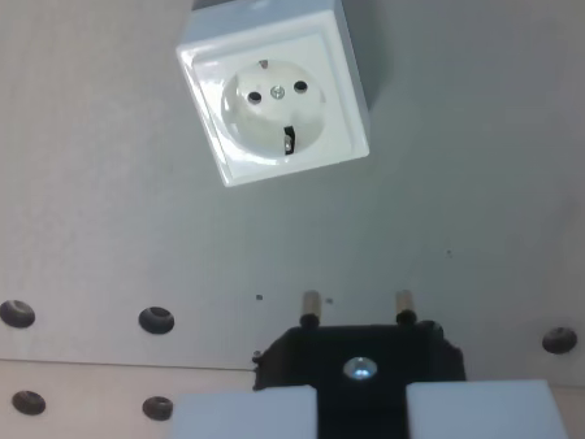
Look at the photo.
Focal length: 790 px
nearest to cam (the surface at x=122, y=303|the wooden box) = wooden box not found
white square socket position in the image = x=274, y=82
